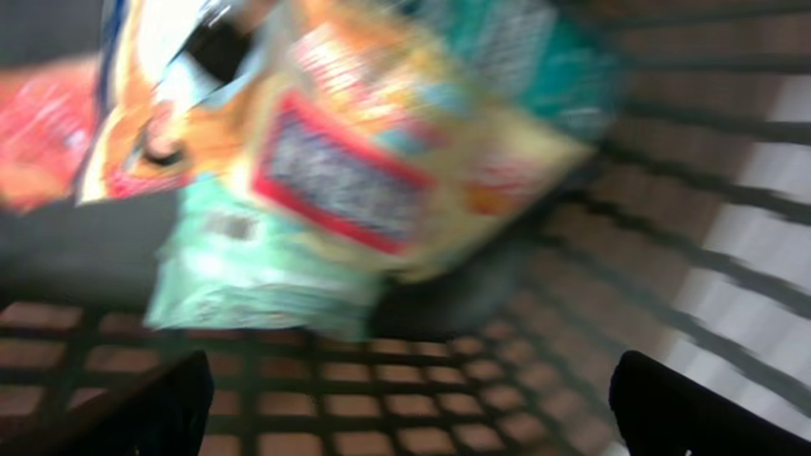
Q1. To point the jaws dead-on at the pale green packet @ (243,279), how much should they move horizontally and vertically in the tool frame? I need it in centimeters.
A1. left by 8.3 cm, down by 4.4 cm

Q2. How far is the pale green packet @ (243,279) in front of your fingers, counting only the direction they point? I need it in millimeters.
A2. 106 mm

